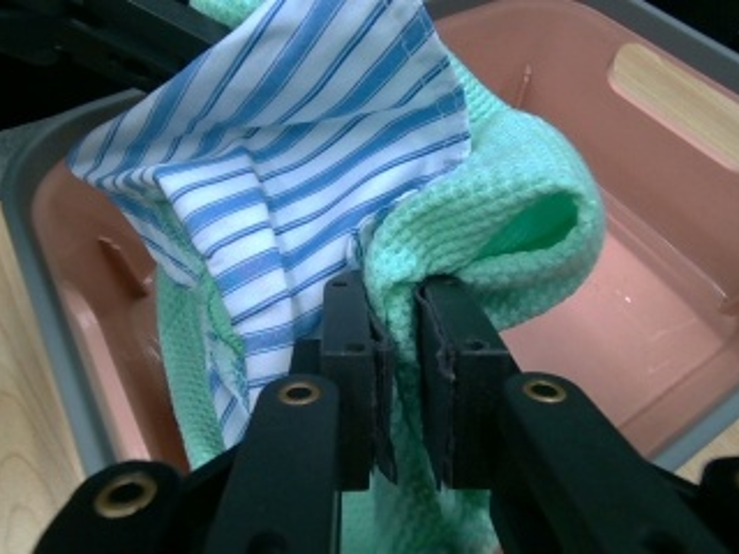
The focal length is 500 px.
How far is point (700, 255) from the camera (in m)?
0.235
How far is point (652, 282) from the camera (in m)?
0.240
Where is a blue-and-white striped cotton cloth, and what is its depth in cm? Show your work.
Position in the image: (305, 123)
Edges: (175, 278), (450, 72)
Size in the image = sqrt((450 - 175)**2 + (278 - 72)**2) = 344 px
Real size ~ 7.3 cm
Distance from the camera = focal length * real size / size in the image = 500 * 7.3 / 344 = 10.6 cm
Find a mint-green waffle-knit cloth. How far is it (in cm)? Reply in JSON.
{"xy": [499, 227], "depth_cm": 9.3}
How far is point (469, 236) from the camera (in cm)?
9.3
